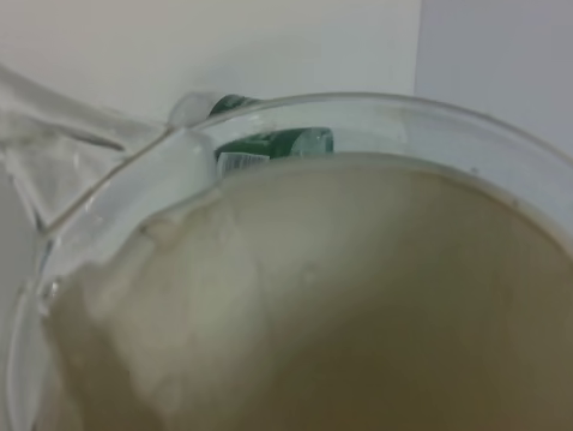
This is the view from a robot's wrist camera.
> The point at (354,31) and the point at (402,72): which one is nearer to the camera?
point at (354,31)
> If you measured straight from the point at (148,72) to the point at (342,51) with a ruler, what would you get, in inches? Digits only.
8.3
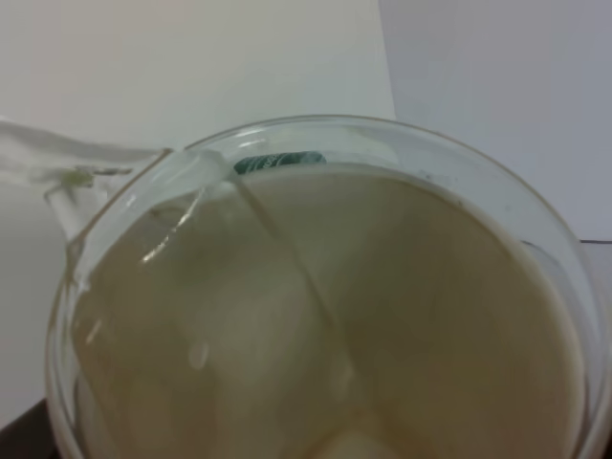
> The point at (244,103) and the point at (454,27): which one is nearer to the camera?
point at (244,103)
> If you measured straight from the point at (84,119) to the point at (244,103) with a ruler, what would you get, in inches? Digits only.
6.0
